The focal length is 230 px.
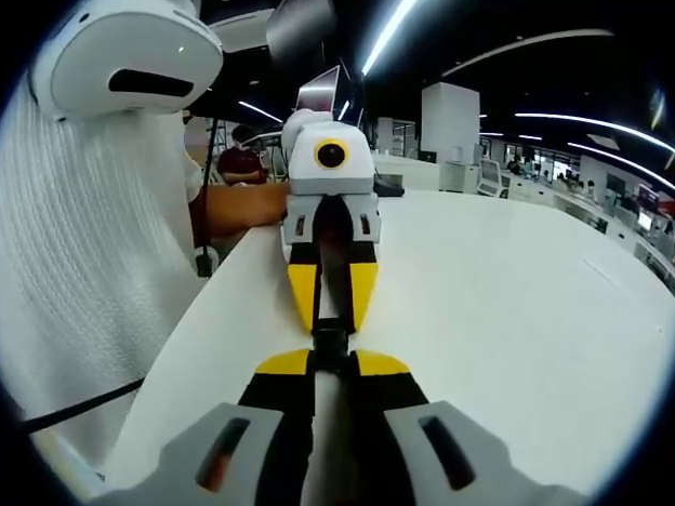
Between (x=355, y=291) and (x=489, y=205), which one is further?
(x=489, y=205)

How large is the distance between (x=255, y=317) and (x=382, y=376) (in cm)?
10.9

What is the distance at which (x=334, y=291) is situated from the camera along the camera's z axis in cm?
19.2

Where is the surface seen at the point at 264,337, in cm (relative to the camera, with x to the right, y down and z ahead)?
(-4.9, 5.7, 14.0)

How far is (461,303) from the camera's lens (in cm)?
17.6

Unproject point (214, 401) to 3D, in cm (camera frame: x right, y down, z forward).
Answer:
(-6.6, 8.0, 9.1)

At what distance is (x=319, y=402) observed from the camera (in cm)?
10.0

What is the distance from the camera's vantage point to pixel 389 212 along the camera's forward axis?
41.8cm

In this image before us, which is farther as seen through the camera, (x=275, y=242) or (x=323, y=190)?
(x=275, y=242)

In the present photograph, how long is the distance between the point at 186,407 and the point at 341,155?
20.2 cm

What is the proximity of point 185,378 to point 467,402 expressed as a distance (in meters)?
0.165

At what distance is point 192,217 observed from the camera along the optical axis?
12.48 inches

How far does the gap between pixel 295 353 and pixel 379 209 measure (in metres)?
0.371

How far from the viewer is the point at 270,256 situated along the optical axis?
0.810 ft

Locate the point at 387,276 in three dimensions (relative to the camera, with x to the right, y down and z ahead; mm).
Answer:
(48, 22, 216)

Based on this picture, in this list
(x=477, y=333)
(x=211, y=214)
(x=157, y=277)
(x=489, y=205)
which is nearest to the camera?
(x=477, y=333)

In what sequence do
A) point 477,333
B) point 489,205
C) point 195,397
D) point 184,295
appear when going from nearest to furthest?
point 195,397 → point 477,333 → point 184,295 → point 489,205

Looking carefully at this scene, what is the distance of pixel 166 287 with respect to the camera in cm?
18.4

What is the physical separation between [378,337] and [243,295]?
11.4cm

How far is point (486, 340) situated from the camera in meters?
0.134

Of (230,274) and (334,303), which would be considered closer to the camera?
(334,303)

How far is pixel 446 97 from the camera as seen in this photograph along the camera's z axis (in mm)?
3528

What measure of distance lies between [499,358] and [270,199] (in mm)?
343
